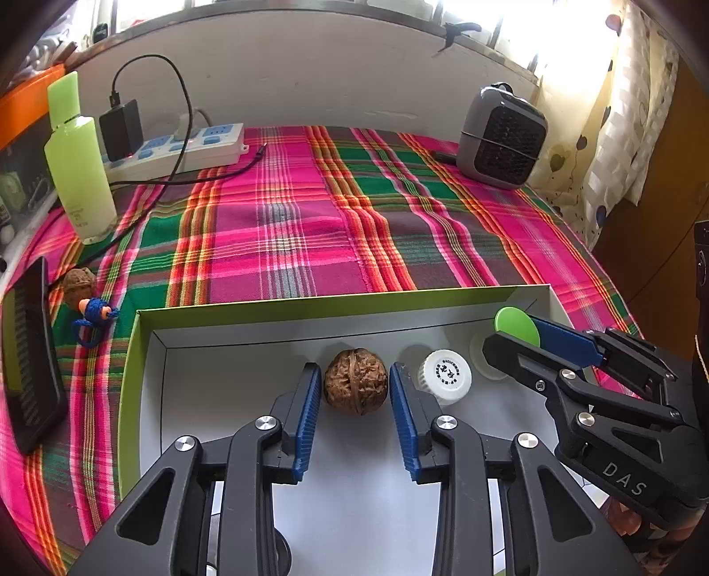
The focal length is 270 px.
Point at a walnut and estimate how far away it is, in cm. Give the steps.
Pixel: (355, 387)
Edges: (355, 348), (355, 413)
Size in the image = 413 - 348 = 65 px
Actual size ≈ 2.8 cm
Distance = focal length × actual size / size in the image = 270 × 2.8 / 65 = 11.6 cm
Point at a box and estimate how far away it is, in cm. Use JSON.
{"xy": [231, 312], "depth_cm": 11.0}
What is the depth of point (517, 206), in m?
0.298
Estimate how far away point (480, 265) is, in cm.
20.4
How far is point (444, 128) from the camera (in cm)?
45.5
